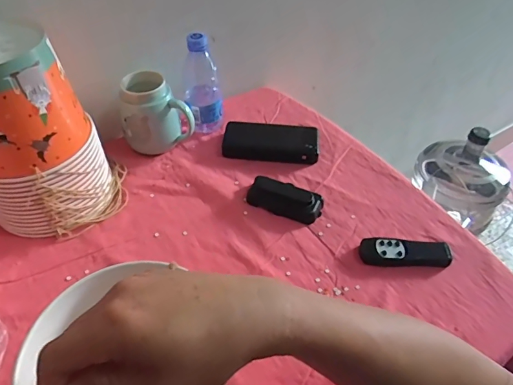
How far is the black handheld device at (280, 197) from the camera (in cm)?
60.6
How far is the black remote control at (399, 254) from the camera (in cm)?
54.5
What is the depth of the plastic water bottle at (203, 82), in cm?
68.7
